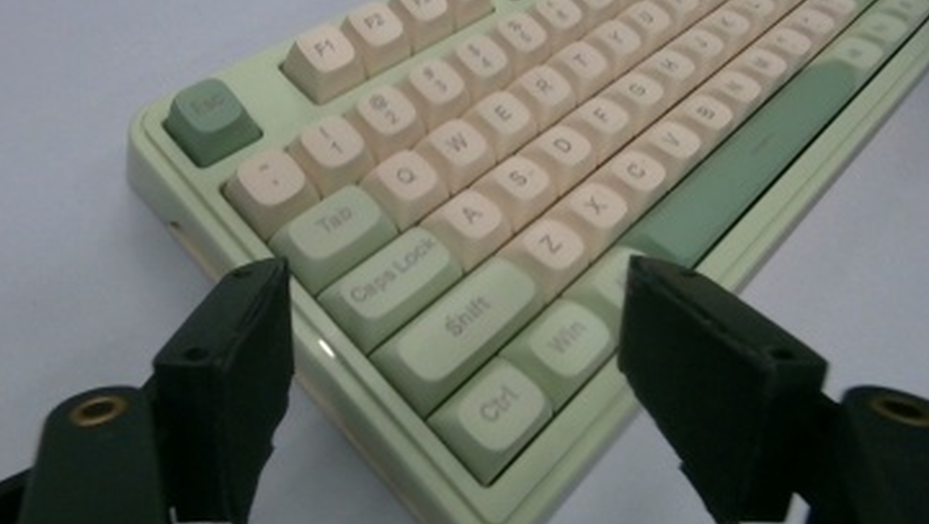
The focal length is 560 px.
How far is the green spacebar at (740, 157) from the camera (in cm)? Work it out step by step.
Real size ~ 1.7 cm
Edges: (726, 143), (768, 185)
Apparent size = sqrt((768 - 726)**2 + (185 - 143)**2) = 59 px
Distance = focal length * real size / apparent size = 560 * 1.7 / 59 = 16.1 cm
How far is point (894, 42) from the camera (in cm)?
20.2
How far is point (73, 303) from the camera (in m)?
0.153
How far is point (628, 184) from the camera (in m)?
0.151
